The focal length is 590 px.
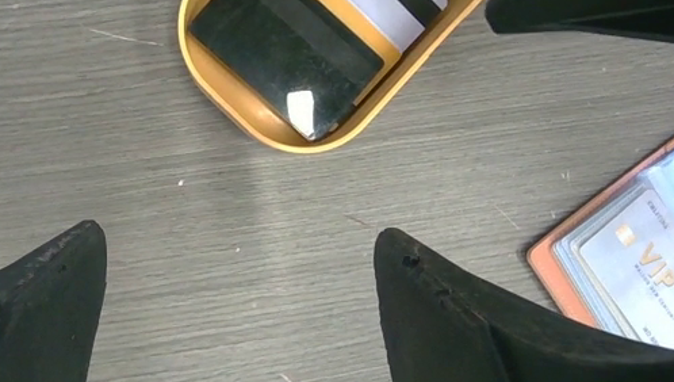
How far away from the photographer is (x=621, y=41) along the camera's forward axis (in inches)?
13.62

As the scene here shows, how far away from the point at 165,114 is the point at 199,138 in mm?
21

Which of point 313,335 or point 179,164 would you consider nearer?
point 179,164

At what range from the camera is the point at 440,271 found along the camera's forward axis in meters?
0.11

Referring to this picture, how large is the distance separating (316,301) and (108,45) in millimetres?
171

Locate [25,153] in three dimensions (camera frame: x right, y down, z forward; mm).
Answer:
(-156, -18, 273)

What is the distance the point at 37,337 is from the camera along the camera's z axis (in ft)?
0.31

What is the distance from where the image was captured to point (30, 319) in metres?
0.09

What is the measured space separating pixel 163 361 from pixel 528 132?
0.23 m

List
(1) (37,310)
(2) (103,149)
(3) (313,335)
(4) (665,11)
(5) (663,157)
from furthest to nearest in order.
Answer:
1. (5) (663,157)
2. (3) (313,335)
3. (2) (103,149)
4. (4) (665,11)
5. (1) (37,310)

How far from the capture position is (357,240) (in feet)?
1.04

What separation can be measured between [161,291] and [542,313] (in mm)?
237

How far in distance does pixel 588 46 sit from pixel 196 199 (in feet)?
0.75

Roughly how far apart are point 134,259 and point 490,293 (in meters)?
0.23

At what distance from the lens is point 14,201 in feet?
0.90

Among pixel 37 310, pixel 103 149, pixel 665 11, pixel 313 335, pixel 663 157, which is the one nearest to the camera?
pixel 37 310

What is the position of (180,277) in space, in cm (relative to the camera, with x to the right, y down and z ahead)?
(-8.1, 4.4, 29.6)

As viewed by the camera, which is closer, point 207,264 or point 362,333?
point 207,264

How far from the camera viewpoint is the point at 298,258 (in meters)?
0.31

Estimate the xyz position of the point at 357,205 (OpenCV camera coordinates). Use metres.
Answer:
(0.010, 0.007, 0.316)

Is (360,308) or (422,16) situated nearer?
(422,16)

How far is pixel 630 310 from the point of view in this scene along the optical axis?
0.34 metres

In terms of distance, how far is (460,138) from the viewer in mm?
327
